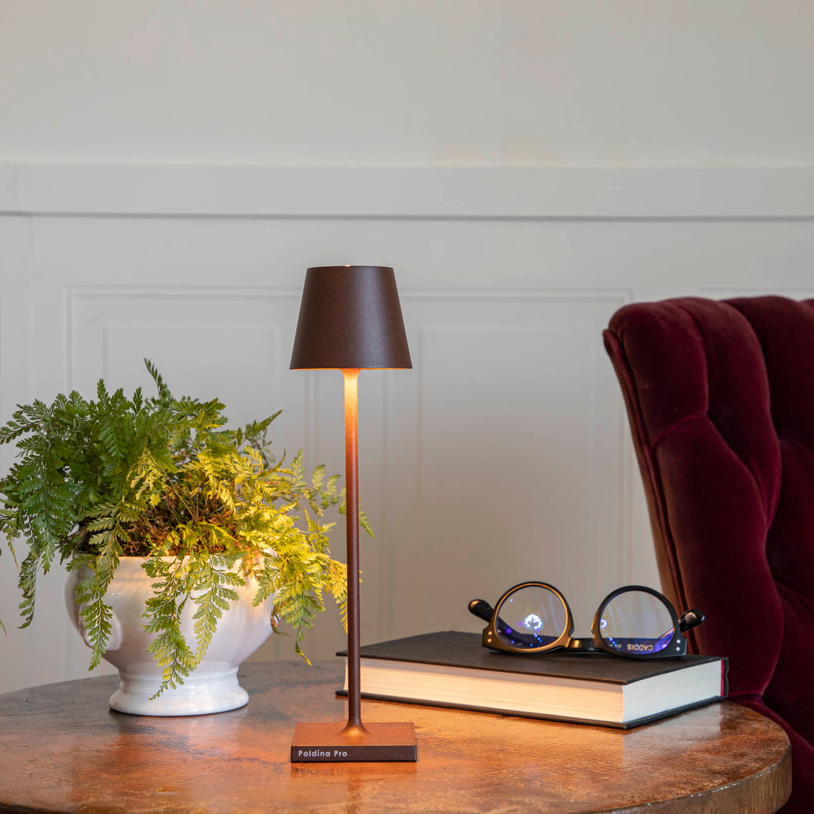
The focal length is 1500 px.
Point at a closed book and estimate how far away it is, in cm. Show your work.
Pixel: (539, 680)
Opposite edges: (337, 653), (724, 693)
Size in the image = sqrt((724 - 337)^2 + (693 - 653)^2) = 389 px
Actual size: about 25.2 cm
Distance = focal length * actual size / size in the image = 1500 * 25.2 / 389 = 97.2 cm
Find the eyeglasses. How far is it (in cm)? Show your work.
Pixel: (609, 626)
Opposite edges: (471, 611), (698, 624)
Size in the image = sqrt((698 - 471)^2 + (624 - 611)^2) = 227 px
Actual size: about 15.3 cm
Distance = focal length * actual size / size in the image = 1500 * 15.3 / 227 = 101.1 cm
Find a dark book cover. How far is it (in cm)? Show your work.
Pixel: (536, 667)
Opposite edges: (337, 653), (727, 686)
Size in the image = sqrt((727 - 337)^2 + (686 - 653)^2) = 391 px
Actual size: about 25.8 cm
Distance = focal length * actual size / size in the image = 1500 * 25.8 / 391 = 99.0 cm
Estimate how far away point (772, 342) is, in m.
1.214
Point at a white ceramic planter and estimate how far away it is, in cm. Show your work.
Pixel: (141, 664)
Opposite edges: (68, 613), (237, 666)
Size in the image = sqrt((237 - 68)^2 + (666 - 613)^2) = 177 px
Actual size: about 11.5 cm
Distance = focal length * actual size / size in the image = 1500 * 11.5 / 177 = 97.5 cm
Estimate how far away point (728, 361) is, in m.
1.171
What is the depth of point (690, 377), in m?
1.139
